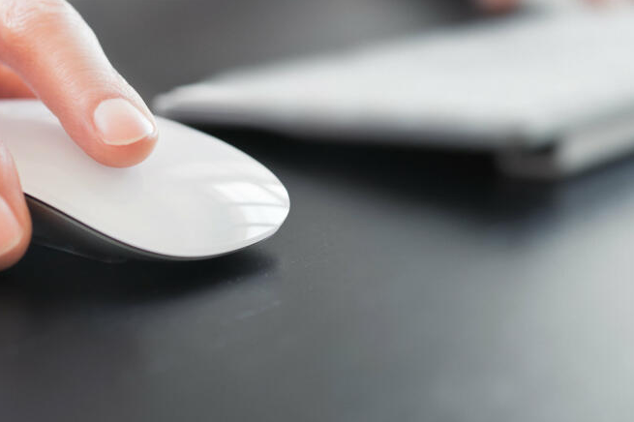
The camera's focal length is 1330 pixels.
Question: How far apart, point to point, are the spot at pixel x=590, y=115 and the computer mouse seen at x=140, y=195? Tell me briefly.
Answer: Just about 14.9 cm.

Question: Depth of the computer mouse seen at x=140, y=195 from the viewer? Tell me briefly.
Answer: Looks like 33.0 cm.

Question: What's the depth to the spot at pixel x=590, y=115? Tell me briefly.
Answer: Approximately 39.6 cm.

